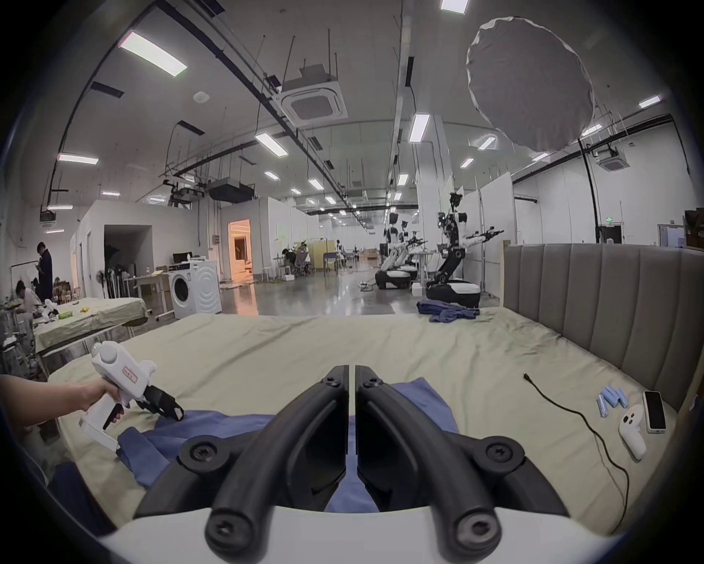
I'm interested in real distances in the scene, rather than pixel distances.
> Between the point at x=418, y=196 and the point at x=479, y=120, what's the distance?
3.81 m
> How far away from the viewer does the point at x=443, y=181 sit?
5.64 m
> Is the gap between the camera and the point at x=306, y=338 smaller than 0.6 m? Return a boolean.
False
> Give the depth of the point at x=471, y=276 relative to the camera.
3.69 m
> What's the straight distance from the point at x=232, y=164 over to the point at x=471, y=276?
9.04 m
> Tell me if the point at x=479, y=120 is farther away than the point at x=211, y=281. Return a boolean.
True
